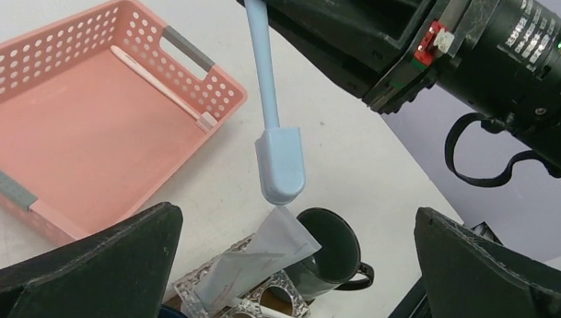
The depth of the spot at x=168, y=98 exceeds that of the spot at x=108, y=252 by 489 mm.
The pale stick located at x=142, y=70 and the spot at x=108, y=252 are 534 mm apart.
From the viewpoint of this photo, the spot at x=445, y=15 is 161 mm away.
